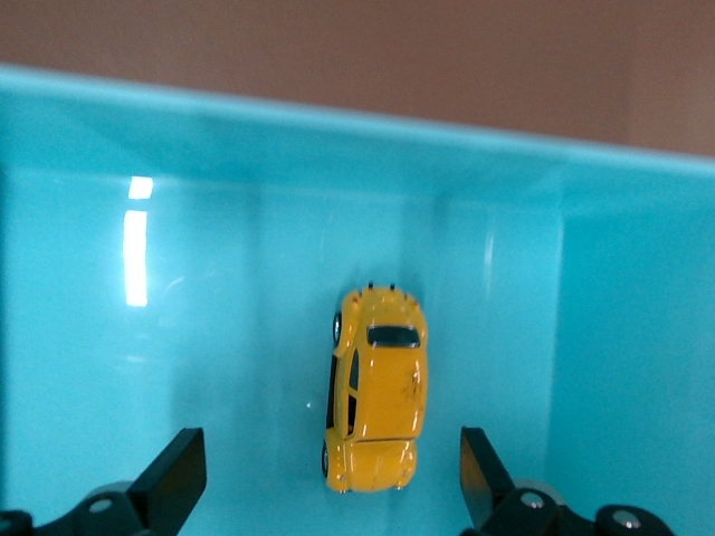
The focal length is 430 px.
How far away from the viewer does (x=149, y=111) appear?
0.117 meters

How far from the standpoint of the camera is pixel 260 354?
0.712 feet

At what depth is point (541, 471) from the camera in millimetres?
269

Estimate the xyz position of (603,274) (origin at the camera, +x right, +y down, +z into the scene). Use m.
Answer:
(0.130, 0.001, 0.230)

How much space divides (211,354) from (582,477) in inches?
8.50

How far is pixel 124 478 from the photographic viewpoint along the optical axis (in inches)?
8.04

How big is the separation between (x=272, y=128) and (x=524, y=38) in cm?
19.1

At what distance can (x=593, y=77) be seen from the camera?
0.260m

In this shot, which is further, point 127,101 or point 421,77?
point 421,77

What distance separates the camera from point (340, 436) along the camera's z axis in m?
0.204

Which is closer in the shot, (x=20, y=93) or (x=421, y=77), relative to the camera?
(x=20, y=93)

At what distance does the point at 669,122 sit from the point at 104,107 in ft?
1.047

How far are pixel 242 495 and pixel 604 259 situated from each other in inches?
8.87

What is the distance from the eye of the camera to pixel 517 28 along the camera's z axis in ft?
0.802

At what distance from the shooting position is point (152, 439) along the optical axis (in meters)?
0.207

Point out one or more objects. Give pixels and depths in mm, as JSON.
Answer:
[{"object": "yellow beetle car", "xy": [375, 389], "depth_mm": 195}]

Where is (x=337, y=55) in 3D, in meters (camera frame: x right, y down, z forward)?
(-0.012, -0.110, 0.218)

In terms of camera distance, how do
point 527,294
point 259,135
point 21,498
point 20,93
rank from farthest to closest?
point 527,294 → point 21,498 → point 259,135 → point 20,93
